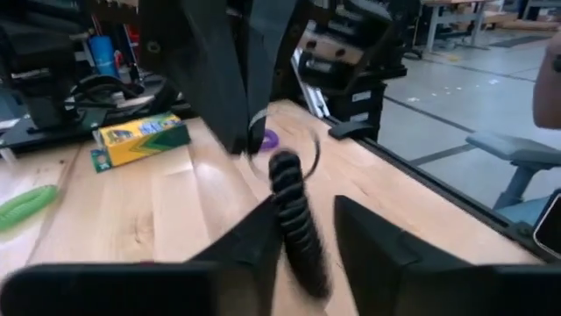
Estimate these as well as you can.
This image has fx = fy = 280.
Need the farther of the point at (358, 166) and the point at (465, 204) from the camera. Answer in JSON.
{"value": "point at (358, 166)"}
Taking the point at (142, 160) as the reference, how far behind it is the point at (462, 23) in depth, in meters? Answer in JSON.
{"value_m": 4.117}
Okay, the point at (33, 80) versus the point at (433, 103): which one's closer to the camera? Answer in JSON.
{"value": "point at (33, 80)"}
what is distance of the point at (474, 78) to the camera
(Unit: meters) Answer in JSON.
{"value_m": 3.275}
